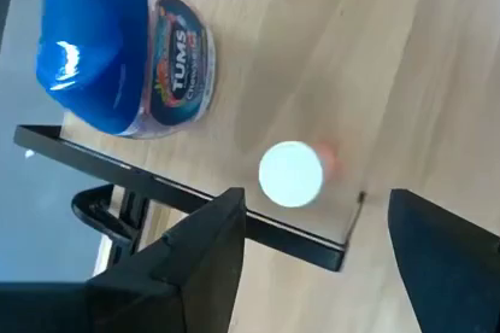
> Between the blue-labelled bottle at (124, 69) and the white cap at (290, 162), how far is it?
approximately 73 millimeters
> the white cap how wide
approximately 26 millimeters
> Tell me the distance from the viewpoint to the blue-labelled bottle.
approximately 147 millimeters
